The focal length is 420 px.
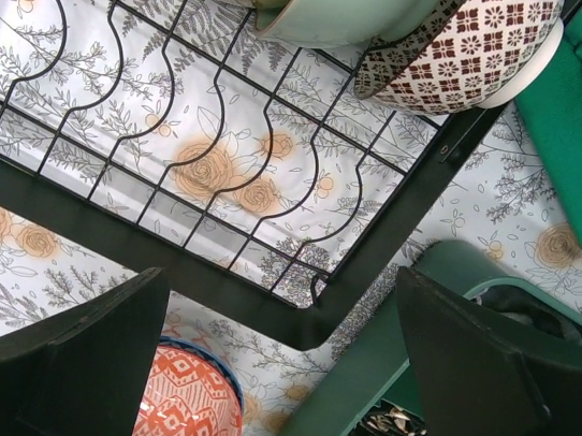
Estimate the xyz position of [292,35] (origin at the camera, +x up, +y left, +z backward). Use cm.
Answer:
(8.3, -0.1, -19.2)

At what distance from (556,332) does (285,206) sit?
195 millimetres

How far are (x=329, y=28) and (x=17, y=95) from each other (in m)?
0.224

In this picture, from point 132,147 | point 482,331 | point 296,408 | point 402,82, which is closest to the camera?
point 482,331

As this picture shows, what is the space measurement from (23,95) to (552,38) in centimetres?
31.2

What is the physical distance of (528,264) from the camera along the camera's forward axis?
334 millimetres

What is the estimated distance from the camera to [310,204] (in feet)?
1.025

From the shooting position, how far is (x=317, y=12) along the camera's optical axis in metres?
0.173

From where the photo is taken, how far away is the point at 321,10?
171mm

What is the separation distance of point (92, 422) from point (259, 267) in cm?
23.9

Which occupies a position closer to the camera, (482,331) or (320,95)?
(482,331)

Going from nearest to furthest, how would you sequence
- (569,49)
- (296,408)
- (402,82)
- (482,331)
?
(482,331) < (402,82) < (569,49) < (296,408)

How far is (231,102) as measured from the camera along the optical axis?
28.6cm

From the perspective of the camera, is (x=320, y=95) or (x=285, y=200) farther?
(x=285, y=200)

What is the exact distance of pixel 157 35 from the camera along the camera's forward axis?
10.64 inches

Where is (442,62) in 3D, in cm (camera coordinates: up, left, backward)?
(6.4, -6.2, -17.4)

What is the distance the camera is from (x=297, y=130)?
29.3cm

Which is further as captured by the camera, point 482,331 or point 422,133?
point 422,133

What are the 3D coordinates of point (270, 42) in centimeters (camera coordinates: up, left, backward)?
(11.3, 1.4, -27.3)

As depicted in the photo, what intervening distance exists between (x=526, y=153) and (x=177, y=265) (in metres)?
0.258

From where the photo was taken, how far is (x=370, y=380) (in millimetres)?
286

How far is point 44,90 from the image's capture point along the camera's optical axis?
28.0 centimetres

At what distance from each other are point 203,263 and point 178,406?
12.5 centimetres
